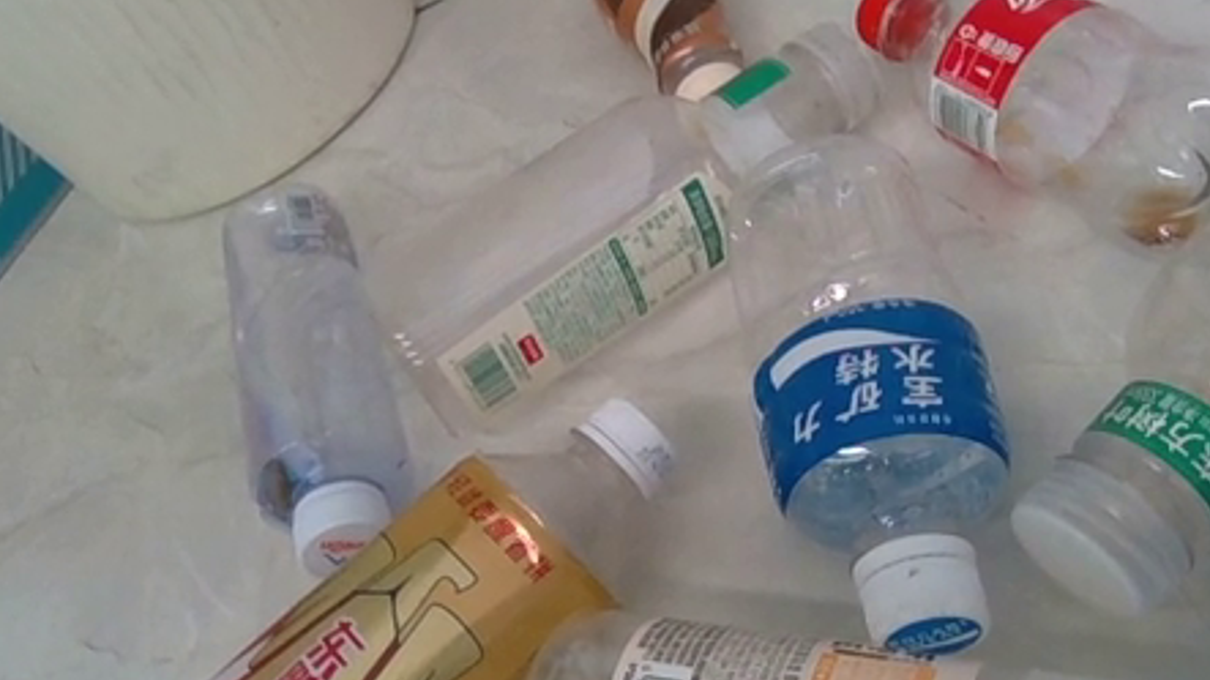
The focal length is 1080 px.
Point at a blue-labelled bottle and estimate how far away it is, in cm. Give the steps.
Pixel: (880, 430)
Edge pixels: (760, 428), (988, 371)
Size in the image = √((988 - 760)² + (428 - 371)²) = 235 px
Physical size ≈ 6.3 cm
Depth = focal length · physical size / size in the image = 1080 · 6.3 / 235 = 29.0 cm
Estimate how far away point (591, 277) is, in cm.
36.2
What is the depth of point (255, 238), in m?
0.432
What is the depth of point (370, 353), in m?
0.401
